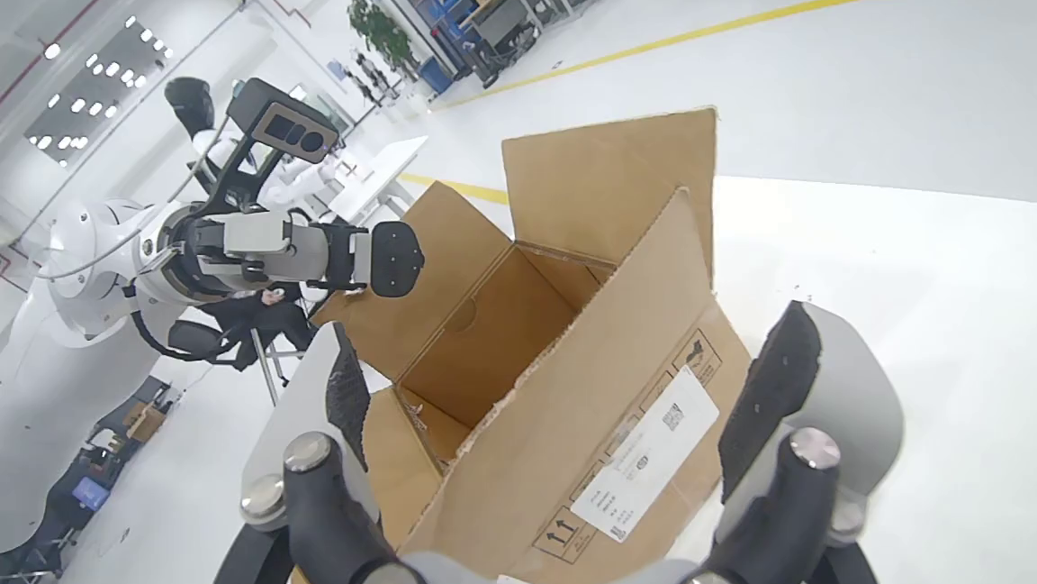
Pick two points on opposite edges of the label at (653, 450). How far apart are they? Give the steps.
True span ≈ 12.7 cm
Edges: (595, 526), (703, 386)
Span in the image = √((703 - 595)² + (526 - 386)²) = 177 px
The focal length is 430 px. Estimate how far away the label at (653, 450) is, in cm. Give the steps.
Distance = focal length × true span / span in the image = 430 × 12.7 / 177 = 30.9 cm
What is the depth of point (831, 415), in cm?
7.7
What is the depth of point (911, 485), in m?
0.291
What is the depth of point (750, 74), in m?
1.886
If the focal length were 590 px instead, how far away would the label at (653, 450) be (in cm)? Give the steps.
Distance = focal length × true span / span in the image = 590 × 12.7 / 177 = 42.3 cm
